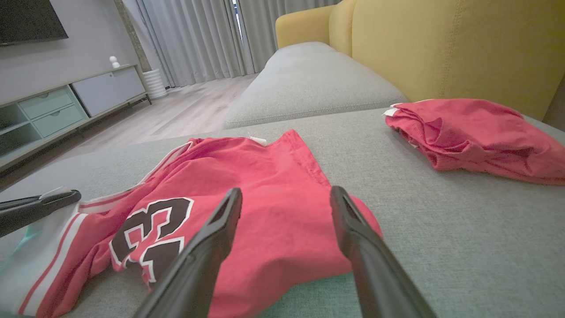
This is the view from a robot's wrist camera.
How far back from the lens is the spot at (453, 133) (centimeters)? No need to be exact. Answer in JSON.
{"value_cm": 21}
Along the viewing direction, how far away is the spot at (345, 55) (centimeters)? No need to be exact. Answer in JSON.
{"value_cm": 119}
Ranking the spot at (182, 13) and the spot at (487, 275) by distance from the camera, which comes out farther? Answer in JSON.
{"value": "spot at (182, 13)"}
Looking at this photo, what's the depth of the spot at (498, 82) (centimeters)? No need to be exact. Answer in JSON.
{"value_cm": 47}
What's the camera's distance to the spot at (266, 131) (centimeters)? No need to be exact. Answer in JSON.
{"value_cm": 40}
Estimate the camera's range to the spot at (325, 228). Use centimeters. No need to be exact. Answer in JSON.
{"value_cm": 16}
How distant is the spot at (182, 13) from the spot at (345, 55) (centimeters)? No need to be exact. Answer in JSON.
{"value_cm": 322}
